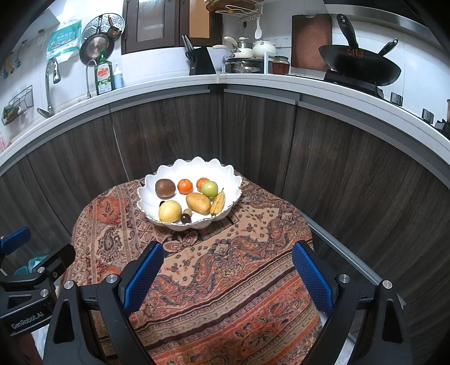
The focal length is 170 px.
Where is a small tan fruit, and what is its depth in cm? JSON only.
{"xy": [197, 202], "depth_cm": 43.7}
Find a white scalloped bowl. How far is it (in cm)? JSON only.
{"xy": [196, 169], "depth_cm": 55.7}
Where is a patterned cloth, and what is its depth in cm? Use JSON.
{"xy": [227, 298], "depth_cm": 27.8}
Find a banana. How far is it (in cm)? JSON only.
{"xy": [218, 205], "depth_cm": 42.8}
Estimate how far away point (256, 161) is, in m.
0.615
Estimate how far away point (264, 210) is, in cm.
46.3
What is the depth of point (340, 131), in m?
0.316
